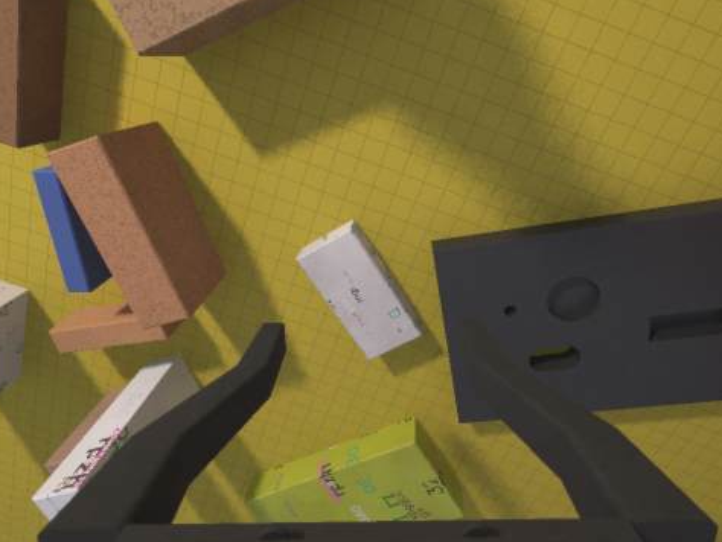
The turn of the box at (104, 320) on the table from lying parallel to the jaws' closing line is 10°.
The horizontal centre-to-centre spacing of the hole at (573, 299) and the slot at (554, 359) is 36 millimeters.
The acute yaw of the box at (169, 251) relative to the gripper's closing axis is 74°.
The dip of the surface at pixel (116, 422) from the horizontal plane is 90°.
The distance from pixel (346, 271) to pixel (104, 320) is 137 millimeters.
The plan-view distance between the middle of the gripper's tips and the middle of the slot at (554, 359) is 107 millimeters.
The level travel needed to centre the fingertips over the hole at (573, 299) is 99 millimeters.
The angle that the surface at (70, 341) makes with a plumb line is 90°.
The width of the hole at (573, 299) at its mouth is 26 millimeters.
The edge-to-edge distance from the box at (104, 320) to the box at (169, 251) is 9 millimeters.
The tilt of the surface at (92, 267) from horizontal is 89°.
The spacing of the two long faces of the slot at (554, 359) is 15 millimeters.
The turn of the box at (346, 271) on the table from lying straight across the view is 58°.
